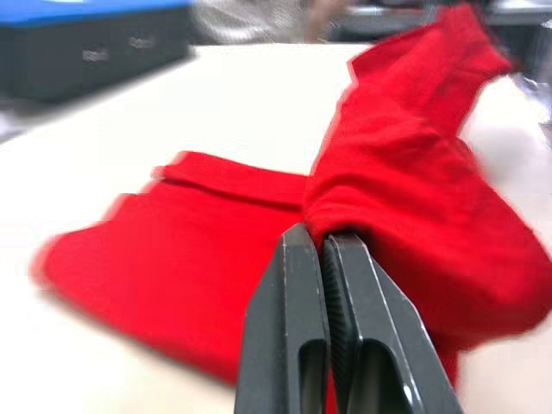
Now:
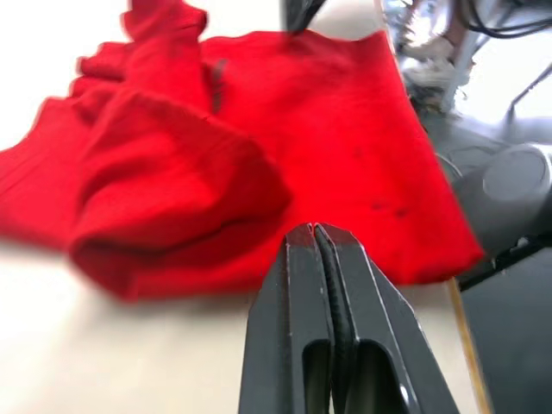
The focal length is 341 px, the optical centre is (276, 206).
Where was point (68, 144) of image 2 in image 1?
hidden
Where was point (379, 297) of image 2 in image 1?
on the gripper
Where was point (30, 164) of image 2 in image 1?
hidden
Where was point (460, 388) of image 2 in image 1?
out of view
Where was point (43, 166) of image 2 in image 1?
hidden
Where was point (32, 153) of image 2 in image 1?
hidden
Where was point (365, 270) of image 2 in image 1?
on the gripper
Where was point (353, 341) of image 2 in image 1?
on the gripper
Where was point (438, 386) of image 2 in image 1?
on the gripper
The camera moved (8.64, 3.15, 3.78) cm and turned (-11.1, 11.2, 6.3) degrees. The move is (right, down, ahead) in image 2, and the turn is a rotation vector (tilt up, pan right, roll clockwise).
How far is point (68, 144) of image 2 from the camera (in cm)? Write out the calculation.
Match in image 1: hidden, so can't triangulate
Estimated depth ≈ 17.5 cm
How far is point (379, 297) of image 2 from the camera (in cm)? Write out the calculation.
Match in image 1: it moves with the camera, so can't triangulate
Estimated depth ≈ 6.3 cm
